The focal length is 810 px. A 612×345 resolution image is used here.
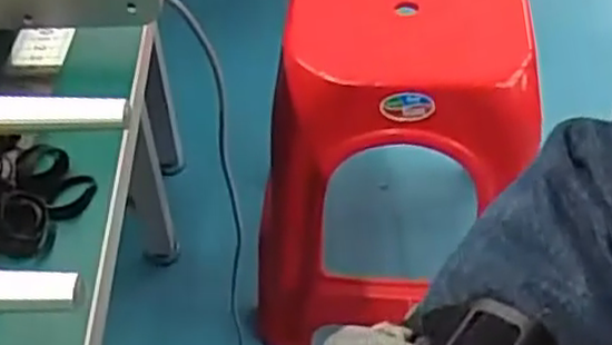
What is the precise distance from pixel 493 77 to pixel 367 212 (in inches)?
19.95

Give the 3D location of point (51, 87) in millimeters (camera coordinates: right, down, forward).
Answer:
(-171, -57, 533)

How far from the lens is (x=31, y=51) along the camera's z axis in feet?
1.655

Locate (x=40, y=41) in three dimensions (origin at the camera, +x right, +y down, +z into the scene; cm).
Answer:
(-16.7, -8.2, 49.6)

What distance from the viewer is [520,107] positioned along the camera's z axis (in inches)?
37.23

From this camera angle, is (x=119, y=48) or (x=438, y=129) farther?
(x=438, y=129)

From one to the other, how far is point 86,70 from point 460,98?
497 millimetres

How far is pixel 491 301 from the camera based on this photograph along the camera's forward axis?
0.303 metres

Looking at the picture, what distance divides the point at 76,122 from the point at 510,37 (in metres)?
0.905

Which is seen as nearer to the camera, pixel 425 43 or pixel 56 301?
pixel 56 301

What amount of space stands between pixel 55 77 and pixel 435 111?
497 mm

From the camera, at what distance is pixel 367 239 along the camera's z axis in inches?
60.37

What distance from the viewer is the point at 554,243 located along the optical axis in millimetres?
303

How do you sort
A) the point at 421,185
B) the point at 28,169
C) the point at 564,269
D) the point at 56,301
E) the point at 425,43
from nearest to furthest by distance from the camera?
1. the point at 56,301
2. the point at 564,269
3. the point at 28,169
4. the point at 425,43
5. the point at 421,185

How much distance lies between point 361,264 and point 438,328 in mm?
1270

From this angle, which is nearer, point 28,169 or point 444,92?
point 28,169

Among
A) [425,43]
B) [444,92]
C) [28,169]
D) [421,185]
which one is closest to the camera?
[28,169]

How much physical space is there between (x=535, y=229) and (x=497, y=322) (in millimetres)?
39

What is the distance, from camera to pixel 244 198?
4.859ft

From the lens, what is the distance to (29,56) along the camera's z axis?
1.665ft

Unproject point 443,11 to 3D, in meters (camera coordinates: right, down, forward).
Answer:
(0.168, -0.198, 0.993)

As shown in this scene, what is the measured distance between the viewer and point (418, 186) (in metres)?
1.459

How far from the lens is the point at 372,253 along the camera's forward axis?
1552mm
